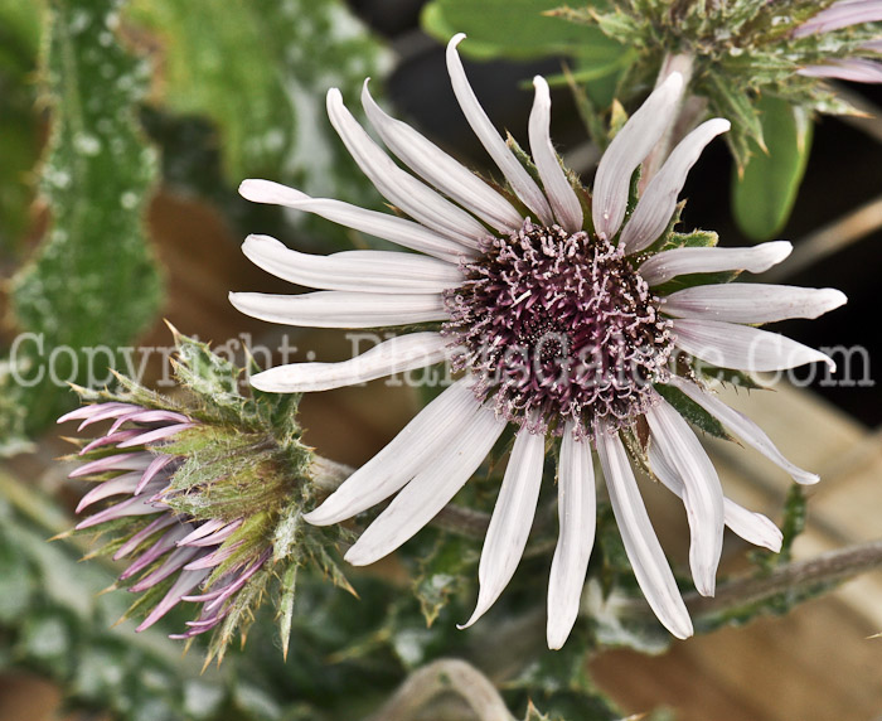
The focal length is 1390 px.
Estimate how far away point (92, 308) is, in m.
0.216
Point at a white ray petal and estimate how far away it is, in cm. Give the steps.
Location: (358, 219)
Endpoints: (242, 184), (471, 255)
Size in the image = √((471 - 242)² + (255 - 184)²) = 240 px
Real size ≈ 2.6 cm
Distance = focal length · real size / size in the image = 1390 · 2.6 / 240 = 15.1 cm
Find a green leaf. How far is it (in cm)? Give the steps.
Location: (773, 170)
Endpoints: (754, 238), (790, 103)
Size in the image = √((790 - 754)² + (238 - 103)²) = 140 px
Real size ≈ 1.9 cm
Distance = focal length · real size / size in the image = 1390 · 1.9 / 140 = 18.9 cm
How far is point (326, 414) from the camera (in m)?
0.246
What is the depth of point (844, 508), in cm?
21.2
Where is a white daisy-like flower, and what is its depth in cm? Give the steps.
Location: (538, 338)
Endpoints: (332, 121), (775, 545)
Size in the image = √((775 - 332)² + (545 - 121)²) = 613 px
Real size ≈ 6.9 cm
Distance = focal length · real size / size in the image = 1390 · 6.9 / 613 = 15.6 cm
